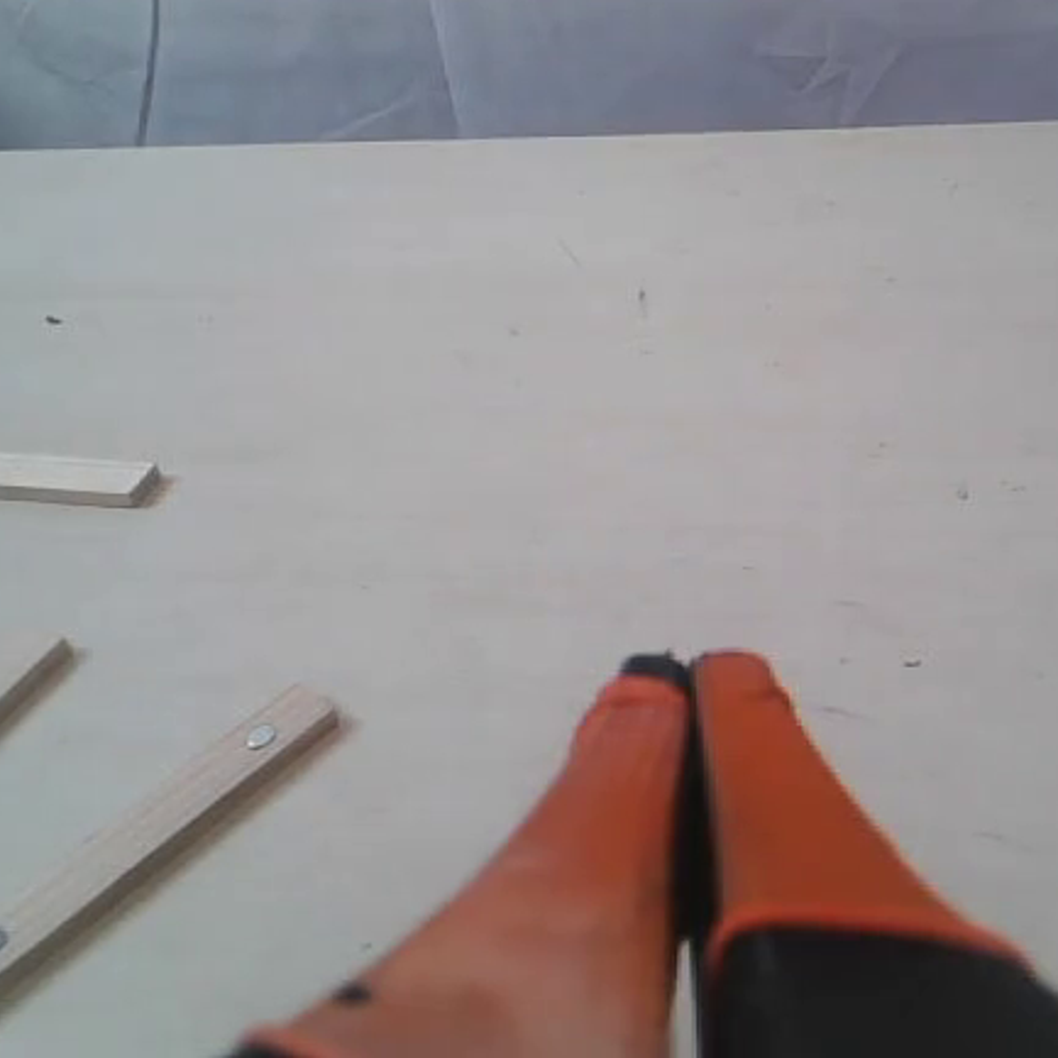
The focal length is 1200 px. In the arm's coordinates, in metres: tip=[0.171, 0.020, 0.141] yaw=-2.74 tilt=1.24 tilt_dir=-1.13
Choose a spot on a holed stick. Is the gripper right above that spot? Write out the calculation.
Holed stick: pixel (130, 853)
Where the gripper would land: below the image
Gap right in the image ≈ -0.159 m
Gap up in the image ≈ 0.099 m
Image right, in the arm's axes = (cos(yaw), sin(yaw)) = (cos(-2.74), sin(-2.74)) = (-0.920, -0.391)
Image up, in the arm's axes = (-sin(yaw), cos(yaw)) = (0.391, -0.920)
Move = gap right * image right + gap up * image up = -0.159 * (-0.920, -0.391) + 0.099 * (0.391, -0.920) = (0.185, -0.029) m
Goal = tip + move = (0.171, 0.020) + (0.185, -0.029) = (0.356, -0.009) m
Distance to move = sqrt(0.185^2 + (-0.029)^2) = 0.187 m
Lined up (within 0.02 m)? 0.187 >= 0.02, so no
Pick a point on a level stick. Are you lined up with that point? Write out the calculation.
Level stick: pixel (35, 480)
Where the gripper would land: below the image
Gap right in the image ≈ -0.252 m
Gap up in the image ≈ 0.254 m
Image right, in the arm's axes = (cos(yaw), sin(yaw)) = (cos(-2.74), sin(-2.74)) = (-0.920, -0.391)
Image up, in the arm's axes = (-sin(yaw), cos(yaw)) = (0.391, -0.920)
Move = gap right * image right + gap up * image up = -0.252 * (-0.920, -0.391) + 0.254 * (0.391, -0.920) = (0.331, -0.135) m
Goal = tip + move = (0.171, 0.020) + (0.331, -0.135) = (0.502, -0.115) m
Distance to move = sqrt(0.331^2 + (-0.135)^2) = 0.357 m
Lined up (within 0.02 m)? 0.357 >= 0.02, so no
